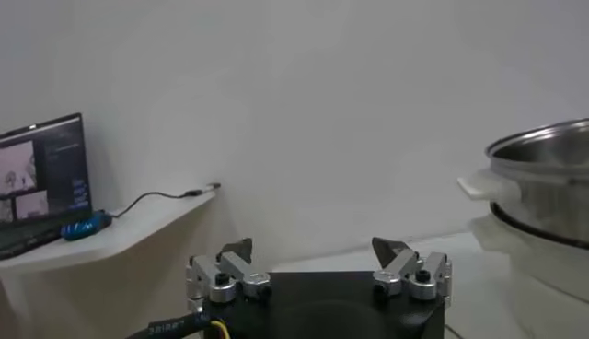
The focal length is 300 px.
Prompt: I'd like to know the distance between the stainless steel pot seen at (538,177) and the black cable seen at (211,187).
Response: Around 61.6 centimeters

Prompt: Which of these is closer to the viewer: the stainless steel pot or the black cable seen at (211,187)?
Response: The stainless steel pot

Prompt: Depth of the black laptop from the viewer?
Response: Around 75.1 centimeters

